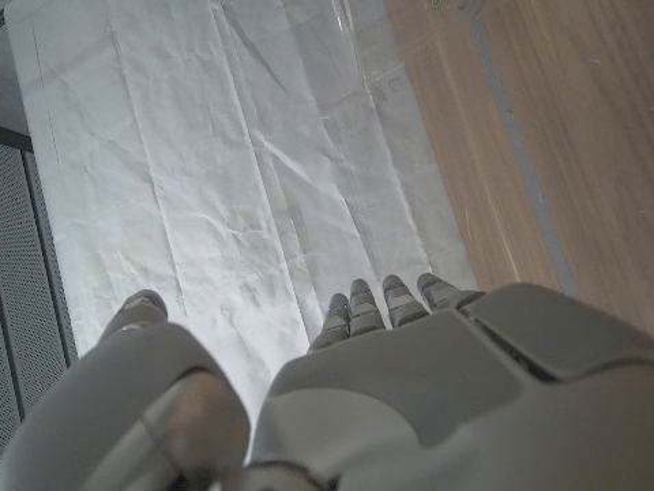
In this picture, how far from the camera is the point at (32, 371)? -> In this image, the depth of the point at (32, 371) is roughly 107.8 centimetres.
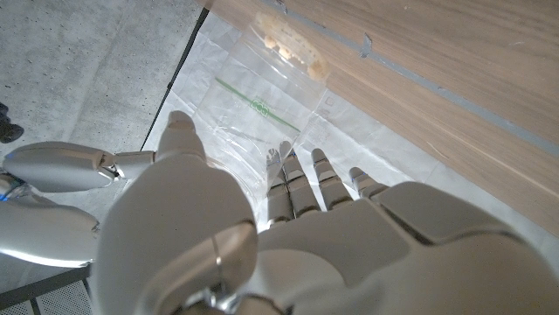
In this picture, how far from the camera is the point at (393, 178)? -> In this image, the depth of the point at (393, 178) is roughly 48.8 centimetres.
